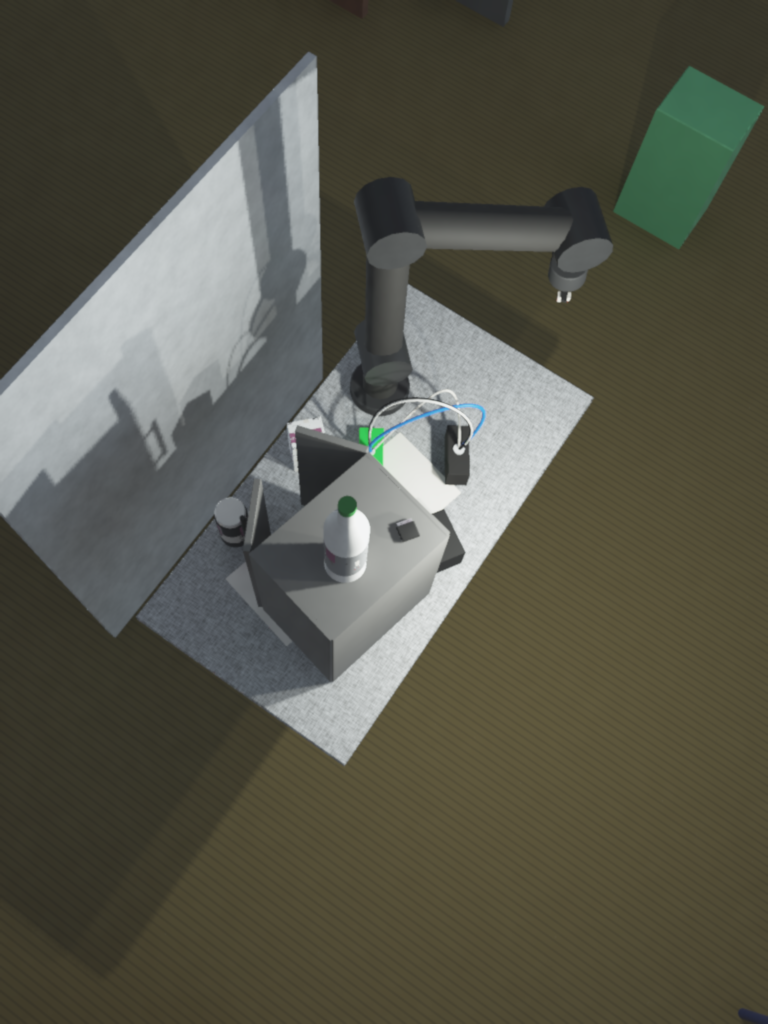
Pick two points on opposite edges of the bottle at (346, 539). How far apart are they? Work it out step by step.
Physical size: about 7.2 cm
Edges: (324, 539), (368, 539)
Apparent size = 368 - 324 = 44 px
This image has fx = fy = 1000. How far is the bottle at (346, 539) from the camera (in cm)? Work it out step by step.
Distance from the camera = focal length * physical size / apparent size = 1000 * 7.2 / 44 = 163.6 cm
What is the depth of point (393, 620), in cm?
212.0
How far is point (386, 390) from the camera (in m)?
2.304
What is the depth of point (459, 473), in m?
2.248
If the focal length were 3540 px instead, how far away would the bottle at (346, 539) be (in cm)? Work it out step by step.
Distance from the camera = focal length * physical size / apparent size = 3540 * 7.2 / 44 = 579.3 cm
